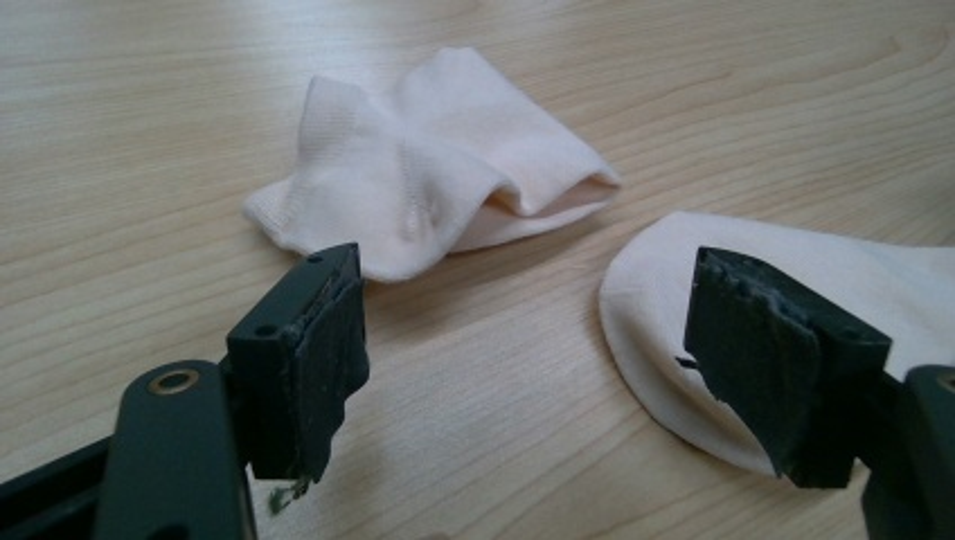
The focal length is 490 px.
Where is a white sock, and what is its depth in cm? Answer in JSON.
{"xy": [442, 169], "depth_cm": 13.3}
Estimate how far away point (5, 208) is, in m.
0.14
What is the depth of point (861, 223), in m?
0.18
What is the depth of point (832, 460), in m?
0.07
